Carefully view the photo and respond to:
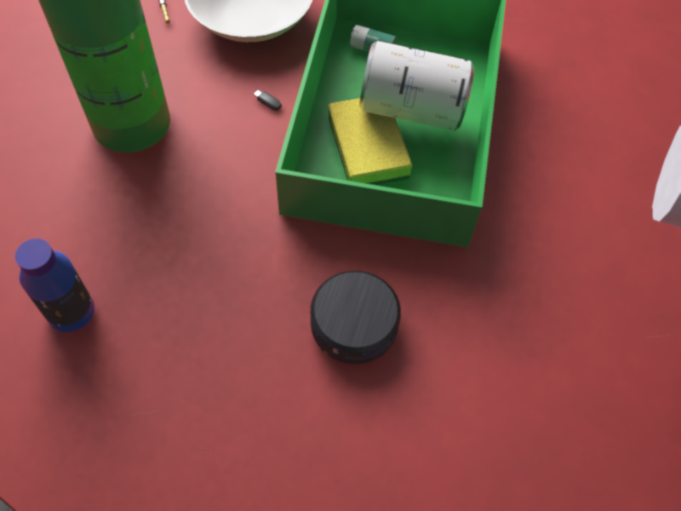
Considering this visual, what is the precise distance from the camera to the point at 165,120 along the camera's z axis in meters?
0.83

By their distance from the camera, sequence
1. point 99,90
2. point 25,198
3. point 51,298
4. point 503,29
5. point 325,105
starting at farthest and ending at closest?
point 503,29, point 325,105, point 25,198, point 99,90, point 51,298

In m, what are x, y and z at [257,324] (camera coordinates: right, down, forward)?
(-0.080, 0.066, 0.727)

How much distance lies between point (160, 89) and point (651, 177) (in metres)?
0.54

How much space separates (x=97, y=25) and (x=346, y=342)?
1.186 feet

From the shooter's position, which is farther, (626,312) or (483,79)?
(483,79)

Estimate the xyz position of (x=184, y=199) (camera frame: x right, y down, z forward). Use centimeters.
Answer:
(-16.5, -5.9, 79.7)

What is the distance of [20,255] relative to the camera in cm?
63.3

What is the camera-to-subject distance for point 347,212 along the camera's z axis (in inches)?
30.00

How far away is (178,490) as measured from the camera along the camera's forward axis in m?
0.65

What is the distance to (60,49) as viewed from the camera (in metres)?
0.72

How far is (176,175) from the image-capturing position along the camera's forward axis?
81.3cm

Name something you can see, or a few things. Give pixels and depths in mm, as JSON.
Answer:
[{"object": "sponge", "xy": [369, 145], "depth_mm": 805}]

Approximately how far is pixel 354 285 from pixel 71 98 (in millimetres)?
412

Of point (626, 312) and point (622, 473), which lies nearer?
point (622, 473)

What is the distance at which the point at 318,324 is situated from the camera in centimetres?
69.0

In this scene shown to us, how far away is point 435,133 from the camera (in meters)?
0.85

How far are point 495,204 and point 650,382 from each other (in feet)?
0.77
